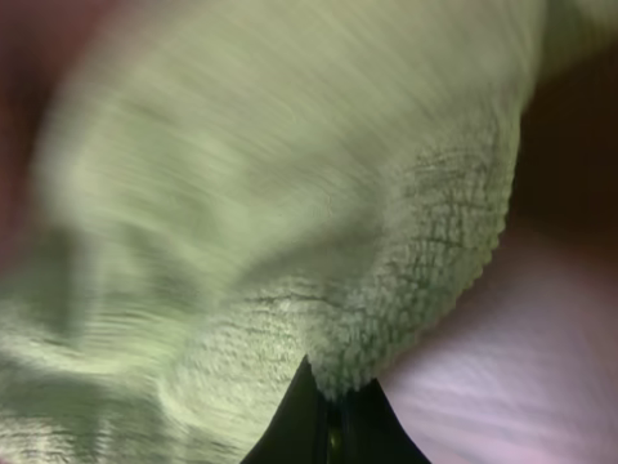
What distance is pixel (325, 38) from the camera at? Roughly 14.6 cm
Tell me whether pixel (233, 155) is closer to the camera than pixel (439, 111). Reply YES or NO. NO
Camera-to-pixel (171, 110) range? Roughly 18.3 cm
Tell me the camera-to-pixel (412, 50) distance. Roughly 13.0 cm
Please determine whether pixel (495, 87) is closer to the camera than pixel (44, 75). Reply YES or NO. YES
